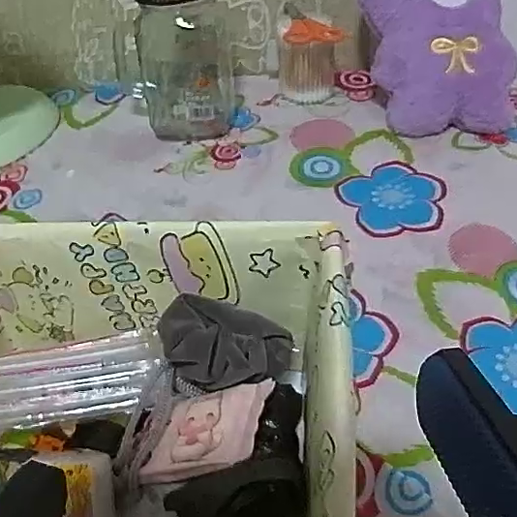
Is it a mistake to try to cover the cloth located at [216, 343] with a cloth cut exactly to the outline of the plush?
No.
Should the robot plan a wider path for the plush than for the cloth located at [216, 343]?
Yes.
